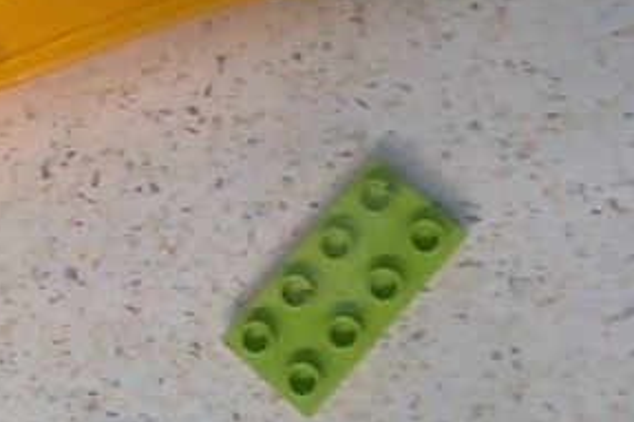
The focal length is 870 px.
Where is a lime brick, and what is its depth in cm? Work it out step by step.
Pixel: (345, 283)
Opposite edges: (265, 376), (425, 190)
Size in the image = √((425 − 265)² + (376 − 190)²) = 245 px
True size ≈ 6.4 cm
Distance from the camera = focal length × true size / size in the image = 870 × 6.4 / 245 = 22.7 cm
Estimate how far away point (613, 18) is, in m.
0.225
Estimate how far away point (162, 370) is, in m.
0.245
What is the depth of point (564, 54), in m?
0.227
